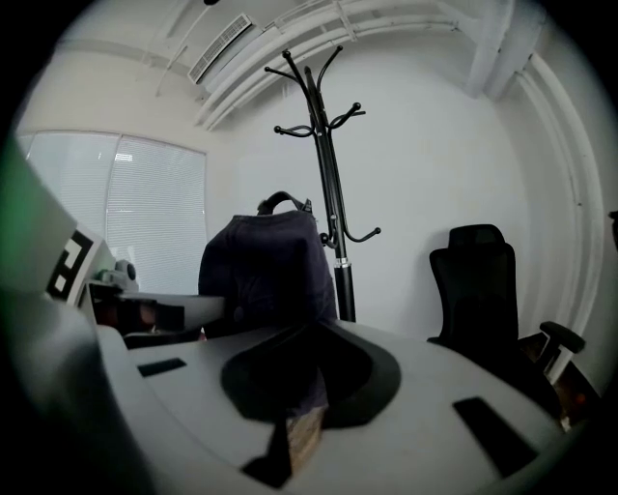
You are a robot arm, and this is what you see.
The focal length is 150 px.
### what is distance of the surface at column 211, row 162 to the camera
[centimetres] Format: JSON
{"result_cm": 151.0}

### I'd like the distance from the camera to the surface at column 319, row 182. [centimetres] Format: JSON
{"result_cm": 106.3}

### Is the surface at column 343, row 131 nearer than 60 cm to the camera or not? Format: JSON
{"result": false}

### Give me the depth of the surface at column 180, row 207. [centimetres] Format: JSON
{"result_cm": 125.7}

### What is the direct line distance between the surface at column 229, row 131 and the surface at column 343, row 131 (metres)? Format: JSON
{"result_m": 1.826}

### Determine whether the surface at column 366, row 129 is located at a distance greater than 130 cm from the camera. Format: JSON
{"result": false}

